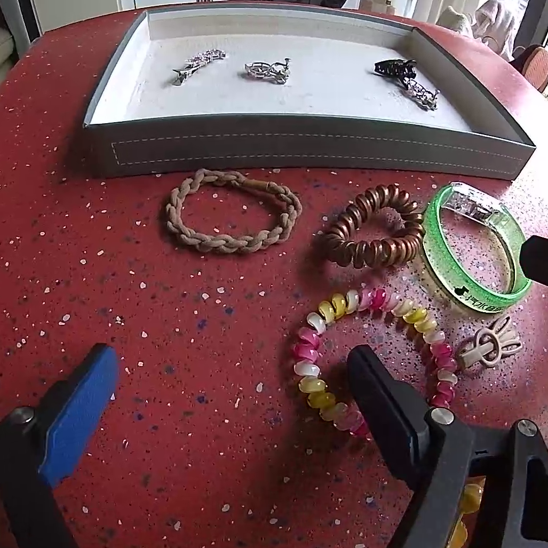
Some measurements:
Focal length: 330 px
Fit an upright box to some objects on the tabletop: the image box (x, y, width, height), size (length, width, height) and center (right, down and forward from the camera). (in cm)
brown spiral hair tie: [323, 184, 102, 85]; [5.7, 3.8, 2.3]; [4.8, -1.8, 14.3] cm

